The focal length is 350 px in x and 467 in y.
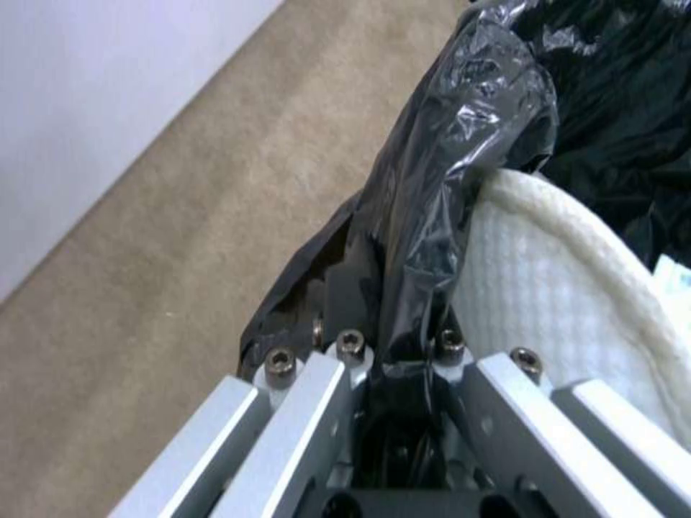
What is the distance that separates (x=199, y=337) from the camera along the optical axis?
49.2 centimetres

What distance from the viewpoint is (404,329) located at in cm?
9.5

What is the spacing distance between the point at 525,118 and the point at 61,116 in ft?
1.524

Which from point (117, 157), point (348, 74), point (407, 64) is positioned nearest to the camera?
point (117, 157)

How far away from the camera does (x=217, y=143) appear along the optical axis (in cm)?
62.5

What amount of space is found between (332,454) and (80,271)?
522 millimetres

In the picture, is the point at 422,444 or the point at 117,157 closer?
the point at 422,444

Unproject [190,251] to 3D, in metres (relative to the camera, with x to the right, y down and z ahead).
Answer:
(-0.234, -0.007, 0.535)

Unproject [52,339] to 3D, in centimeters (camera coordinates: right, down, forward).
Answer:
(-35.9, 7.6, 43.1)

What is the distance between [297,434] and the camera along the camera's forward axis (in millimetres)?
69

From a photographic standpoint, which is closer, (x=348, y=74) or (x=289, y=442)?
(x=289, y=442)

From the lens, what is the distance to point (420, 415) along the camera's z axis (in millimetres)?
95

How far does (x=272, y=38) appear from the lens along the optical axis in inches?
30.69

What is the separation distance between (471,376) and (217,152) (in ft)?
2.004

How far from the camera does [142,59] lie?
46.5cm

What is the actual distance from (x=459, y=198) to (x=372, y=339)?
4.0cm

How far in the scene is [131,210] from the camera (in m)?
0.525

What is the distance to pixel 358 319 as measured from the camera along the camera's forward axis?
0.341 feet

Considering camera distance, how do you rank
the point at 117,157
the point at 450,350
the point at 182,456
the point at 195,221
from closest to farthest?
the point at 182,456
the point at 450,350
the point at 117,157
the point at 195,221

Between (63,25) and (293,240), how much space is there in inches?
13.96

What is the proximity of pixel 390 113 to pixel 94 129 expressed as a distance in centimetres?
59.1

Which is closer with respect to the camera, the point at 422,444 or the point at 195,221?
the point at 422,444

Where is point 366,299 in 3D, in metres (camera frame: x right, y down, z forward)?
(0.006, 0.010, 0.108)
